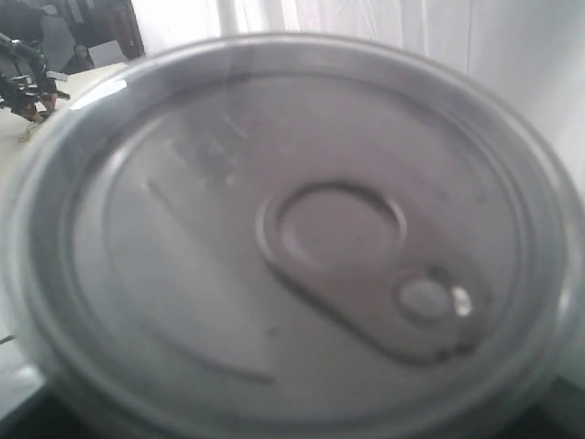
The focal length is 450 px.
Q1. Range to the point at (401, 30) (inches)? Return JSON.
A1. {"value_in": 23.2}

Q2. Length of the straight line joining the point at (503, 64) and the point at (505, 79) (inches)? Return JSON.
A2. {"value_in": 0.6}

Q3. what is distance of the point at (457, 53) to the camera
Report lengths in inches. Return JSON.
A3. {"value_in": 20.6}

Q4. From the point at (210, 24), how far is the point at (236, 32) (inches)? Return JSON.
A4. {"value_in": 7.2}

